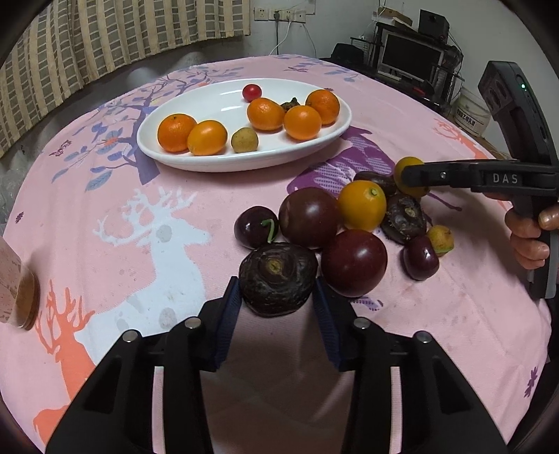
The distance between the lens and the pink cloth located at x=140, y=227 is 152 millimetres.
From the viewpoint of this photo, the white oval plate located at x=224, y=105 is 279 millimetres away.
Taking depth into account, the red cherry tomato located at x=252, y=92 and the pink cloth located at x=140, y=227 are 248 millimetres apart.
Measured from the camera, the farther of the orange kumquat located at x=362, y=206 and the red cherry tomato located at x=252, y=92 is the red cherry tomato.
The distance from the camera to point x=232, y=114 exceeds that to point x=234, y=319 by 161 millimetres.
